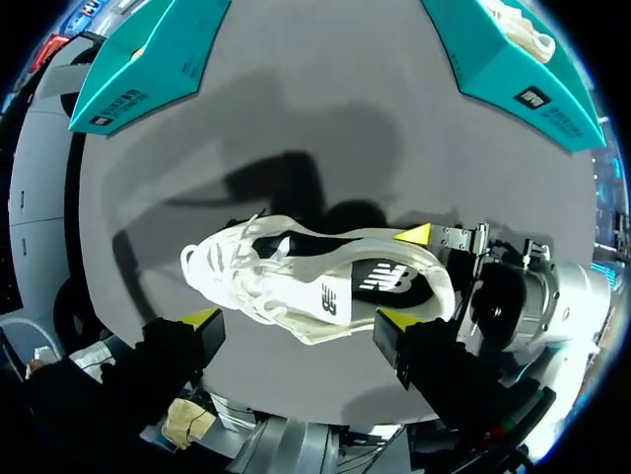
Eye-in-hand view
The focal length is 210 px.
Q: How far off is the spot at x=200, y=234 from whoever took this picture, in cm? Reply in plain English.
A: In this image, the depth of the spot at x=200, y=234 is roughly 28.0 cm.
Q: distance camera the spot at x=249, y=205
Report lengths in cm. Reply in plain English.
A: Along the camera's viewing axis, the spot at x=249, y=205 is 26.0 cm out.
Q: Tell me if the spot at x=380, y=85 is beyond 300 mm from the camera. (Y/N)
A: N
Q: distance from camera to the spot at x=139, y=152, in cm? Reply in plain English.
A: Along the camera's viewing axis, the spot at x=139, y=152 is 28.8 cm out.
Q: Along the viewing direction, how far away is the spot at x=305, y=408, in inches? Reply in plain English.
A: The camera sees the spot at x=305, y=408 at a depth of 11.8 in.
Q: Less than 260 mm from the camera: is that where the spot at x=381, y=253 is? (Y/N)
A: Y
